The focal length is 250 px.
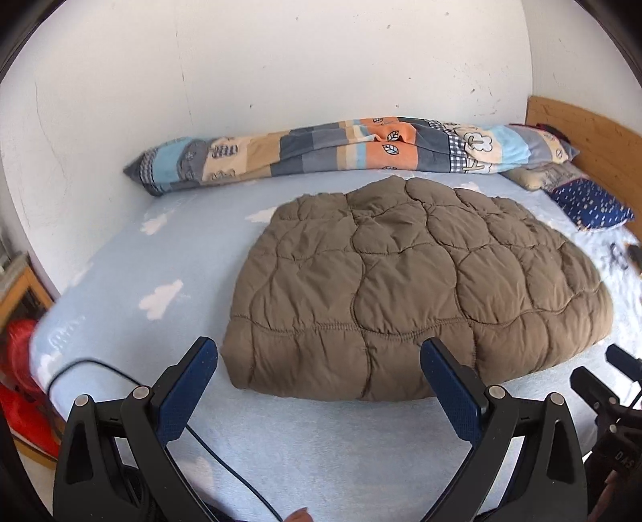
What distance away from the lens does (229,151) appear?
2.427 ft

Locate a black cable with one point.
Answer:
[238,477]

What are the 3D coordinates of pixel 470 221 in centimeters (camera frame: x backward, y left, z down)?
(-26.8, -19.2, -6.0)

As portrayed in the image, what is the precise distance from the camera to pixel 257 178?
2.587 feet

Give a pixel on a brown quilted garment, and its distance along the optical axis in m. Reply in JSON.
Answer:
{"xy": [401, 289], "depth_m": 0.204}

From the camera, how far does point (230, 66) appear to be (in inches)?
34.15

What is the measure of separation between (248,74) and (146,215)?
2.755ft

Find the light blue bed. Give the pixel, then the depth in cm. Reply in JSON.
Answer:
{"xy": [169, 257], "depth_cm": 46.2}

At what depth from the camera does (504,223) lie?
266 mm

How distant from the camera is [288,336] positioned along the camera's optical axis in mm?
200

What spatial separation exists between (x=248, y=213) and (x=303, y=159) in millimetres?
292

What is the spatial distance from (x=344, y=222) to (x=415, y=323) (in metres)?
0.17

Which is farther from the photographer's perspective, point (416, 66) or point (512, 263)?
point (416, 66)

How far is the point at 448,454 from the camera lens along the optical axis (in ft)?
0.50

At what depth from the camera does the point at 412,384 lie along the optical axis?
6.97 inches

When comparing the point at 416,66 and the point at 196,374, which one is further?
the point at 416,66

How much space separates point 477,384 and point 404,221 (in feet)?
0.78

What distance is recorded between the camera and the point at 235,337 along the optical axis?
8.04 inches

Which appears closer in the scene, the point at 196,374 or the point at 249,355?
the point at 196,374

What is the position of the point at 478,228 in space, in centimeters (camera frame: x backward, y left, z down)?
(-25.8, -19.8, -4.9)
